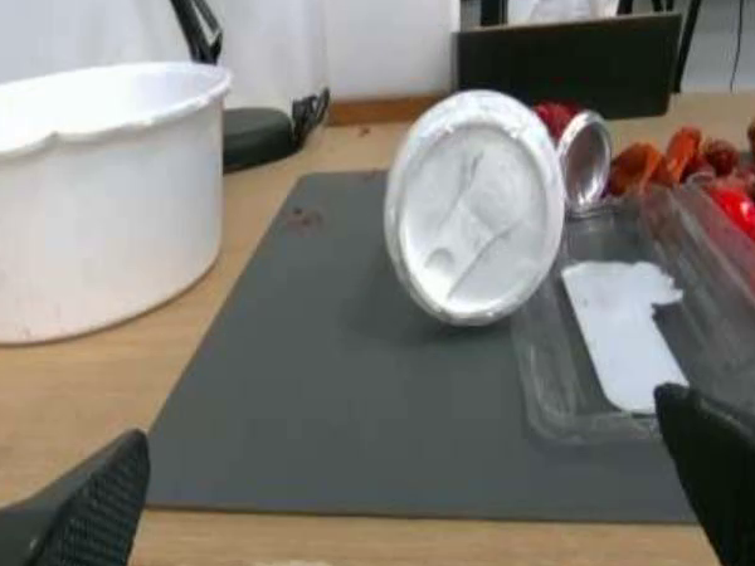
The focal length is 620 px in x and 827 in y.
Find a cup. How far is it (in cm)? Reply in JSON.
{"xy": [476, 208], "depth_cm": 29.4}
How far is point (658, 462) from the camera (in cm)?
22.9
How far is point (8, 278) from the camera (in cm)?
33.9
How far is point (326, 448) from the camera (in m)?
0.258
